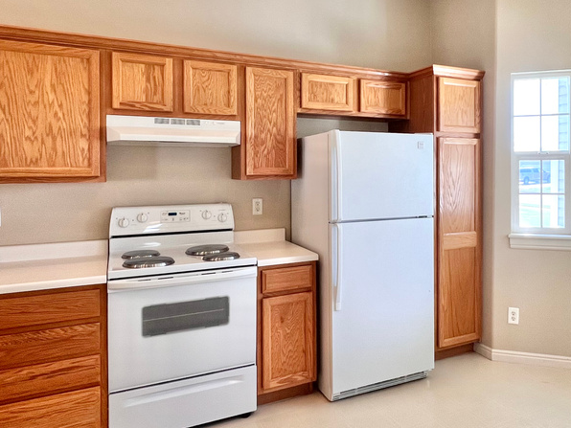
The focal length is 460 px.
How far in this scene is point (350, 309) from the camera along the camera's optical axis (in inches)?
112

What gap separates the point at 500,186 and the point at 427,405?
1.58 m

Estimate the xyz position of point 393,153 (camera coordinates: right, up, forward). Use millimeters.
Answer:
(703, 392, 2869)

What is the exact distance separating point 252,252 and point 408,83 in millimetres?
1738

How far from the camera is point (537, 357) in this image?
3195mm

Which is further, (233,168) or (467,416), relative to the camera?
(233,168)

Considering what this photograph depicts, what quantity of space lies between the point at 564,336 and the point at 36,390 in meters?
3.21

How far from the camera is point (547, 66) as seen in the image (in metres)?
2.97

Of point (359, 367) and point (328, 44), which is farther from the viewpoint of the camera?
point (328, 44)

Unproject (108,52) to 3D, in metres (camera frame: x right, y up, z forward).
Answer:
(-0.97, 0.92, 2.67)

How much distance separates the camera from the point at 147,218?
9.92 ft

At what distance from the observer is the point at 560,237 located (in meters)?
3.02

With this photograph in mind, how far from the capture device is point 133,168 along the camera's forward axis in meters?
3.03

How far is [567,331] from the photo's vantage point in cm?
310

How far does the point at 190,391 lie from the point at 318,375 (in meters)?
0.81

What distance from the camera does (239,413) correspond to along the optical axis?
2776 millimetres

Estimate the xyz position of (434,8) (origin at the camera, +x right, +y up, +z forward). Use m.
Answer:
(1.30, 1.80, 3.73)

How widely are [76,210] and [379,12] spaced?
265 centimetres

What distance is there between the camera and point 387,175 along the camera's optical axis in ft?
9.39

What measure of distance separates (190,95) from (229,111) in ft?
0.82

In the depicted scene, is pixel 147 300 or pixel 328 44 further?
pixel 328 44
